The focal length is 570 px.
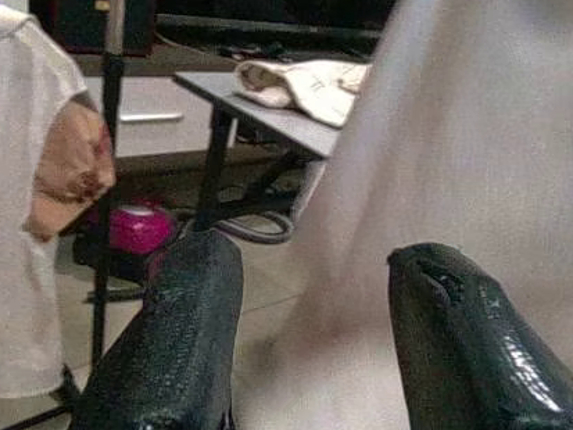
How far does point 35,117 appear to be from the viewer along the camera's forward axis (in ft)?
2.023

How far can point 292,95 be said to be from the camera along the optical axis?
772mm

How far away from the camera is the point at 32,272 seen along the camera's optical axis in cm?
71.6

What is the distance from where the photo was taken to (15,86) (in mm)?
613

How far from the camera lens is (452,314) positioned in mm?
75

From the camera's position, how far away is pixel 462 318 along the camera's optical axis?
0.242ft

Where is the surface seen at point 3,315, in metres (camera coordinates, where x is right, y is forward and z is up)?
(-0.387, 0.751, -0.138)

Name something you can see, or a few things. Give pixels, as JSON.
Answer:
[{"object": "white garment", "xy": [544, 165]}]

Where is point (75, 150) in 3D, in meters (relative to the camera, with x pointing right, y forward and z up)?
(-0.236, 0.622, 0.072)

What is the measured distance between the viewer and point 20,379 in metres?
0.793

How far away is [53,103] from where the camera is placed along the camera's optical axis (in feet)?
2.005
